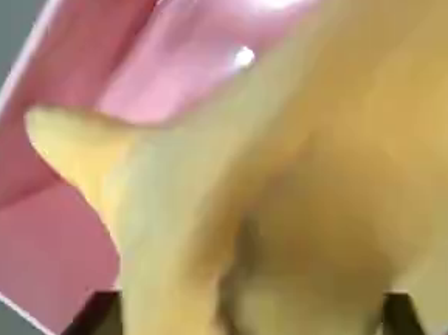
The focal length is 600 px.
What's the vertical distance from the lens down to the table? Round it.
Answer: The camera is at 27 centimeters.
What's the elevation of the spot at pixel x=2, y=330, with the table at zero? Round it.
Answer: Its height is 0 centimeters.
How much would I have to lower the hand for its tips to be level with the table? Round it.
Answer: The drop is 17 centimeters.
